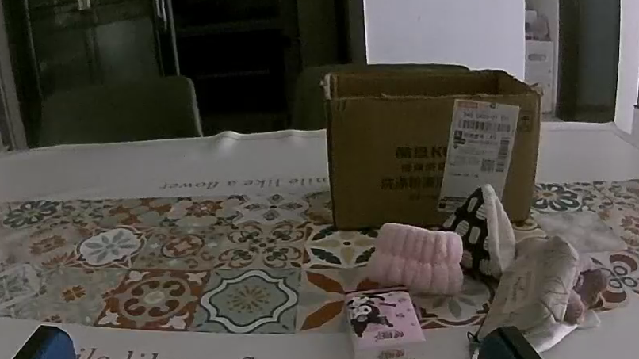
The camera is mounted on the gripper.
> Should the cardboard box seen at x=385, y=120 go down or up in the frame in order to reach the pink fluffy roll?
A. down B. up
A
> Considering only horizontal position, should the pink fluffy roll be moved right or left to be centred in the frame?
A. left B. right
A
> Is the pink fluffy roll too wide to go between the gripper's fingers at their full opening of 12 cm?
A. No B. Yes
A
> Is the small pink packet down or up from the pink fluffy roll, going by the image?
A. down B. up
A
